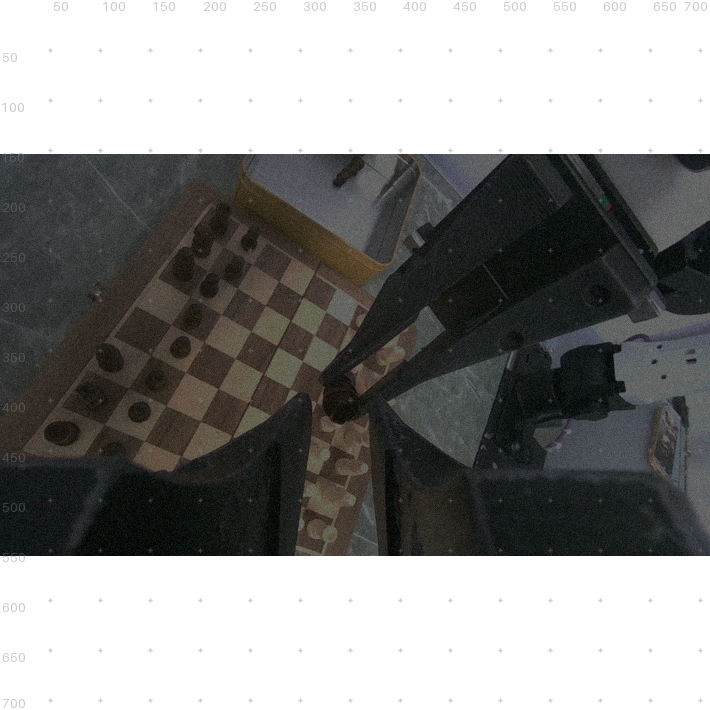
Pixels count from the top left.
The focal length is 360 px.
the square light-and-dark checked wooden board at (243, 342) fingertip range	208 millimeters
